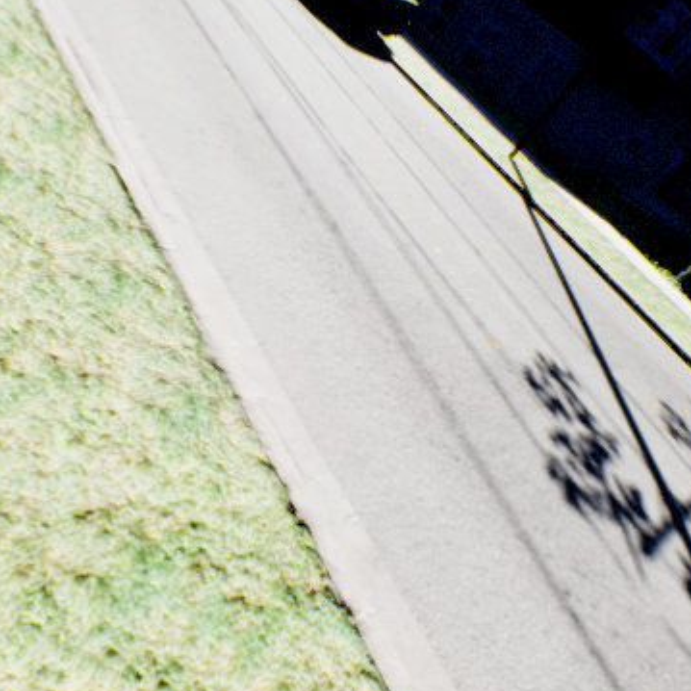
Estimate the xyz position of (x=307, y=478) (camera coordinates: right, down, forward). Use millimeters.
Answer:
(-242, 788, 3834)

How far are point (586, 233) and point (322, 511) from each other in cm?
1029

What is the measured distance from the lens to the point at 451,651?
3624mm

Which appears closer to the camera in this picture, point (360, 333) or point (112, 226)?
point (112, 226)

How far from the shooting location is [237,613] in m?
2.89

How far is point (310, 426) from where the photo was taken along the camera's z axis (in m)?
4.15

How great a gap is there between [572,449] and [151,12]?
7169mm

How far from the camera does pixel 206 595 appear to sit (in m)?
2.85

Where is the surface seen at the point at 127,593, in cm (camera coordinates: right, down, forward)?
(-92, 102, 265)

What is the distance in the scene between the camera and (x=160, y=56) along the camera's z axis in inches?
265

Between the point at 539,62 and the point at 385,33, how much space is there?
749 centimetres

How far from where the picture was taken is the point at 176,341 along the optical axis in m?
3.76

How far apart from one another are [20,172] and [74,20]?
326 cm

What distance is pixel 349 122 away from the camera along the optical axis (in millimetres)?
8963

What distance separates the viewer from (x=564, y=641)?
13.8 feet

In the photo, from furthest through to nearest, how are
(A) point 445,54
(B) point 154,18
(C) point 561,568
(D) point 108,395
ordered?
(A) point 445,54 > (B) point 154,18 > (C) point 561,568 > (D) point 108,395

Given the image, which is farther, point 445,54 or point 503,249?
point 445,54

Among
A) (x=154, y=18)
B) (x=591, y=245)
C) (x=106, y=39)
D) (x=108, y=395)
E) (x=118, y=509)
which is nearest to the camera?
(x=118, y=509)

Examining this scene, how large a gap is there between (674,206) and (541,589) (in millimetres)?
35269

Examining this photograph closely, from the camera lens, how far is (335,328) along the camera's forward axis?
16.7ft

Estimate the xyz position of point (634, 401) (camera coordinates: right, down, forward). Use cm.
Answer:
(350, 64, 776)

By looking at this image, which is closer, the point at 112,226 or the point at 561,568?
the point at 112,226

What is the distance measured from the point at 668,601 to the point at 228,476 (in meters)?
3.91
